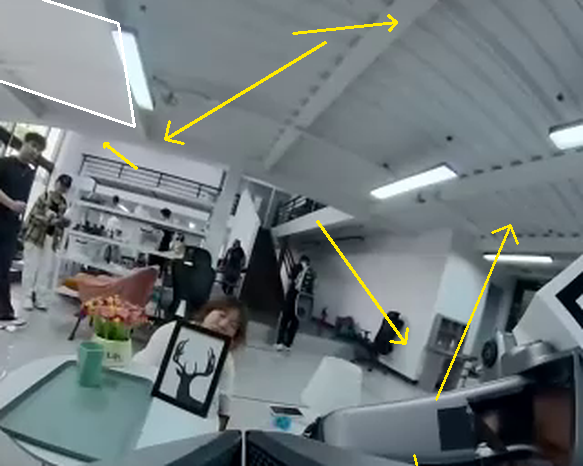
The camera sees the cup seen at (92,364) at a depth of 45 centimetres.
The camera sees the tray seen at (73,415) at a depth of 32 centimetres.
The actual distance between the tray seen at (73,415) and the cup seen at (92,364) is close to 14 centimetres.
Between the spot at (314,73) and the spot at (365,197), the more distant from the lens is the spot at (365,197).
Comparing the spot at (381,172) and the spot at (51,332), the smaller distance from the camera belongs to the spot at (51,332).
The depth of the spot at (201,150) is 418 centimetres.
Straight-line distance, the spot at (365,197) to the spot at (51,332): 479 centimetres.
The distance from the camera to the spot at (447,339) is 443 centimetres.
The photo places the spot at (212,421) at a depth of 50 centimetres.
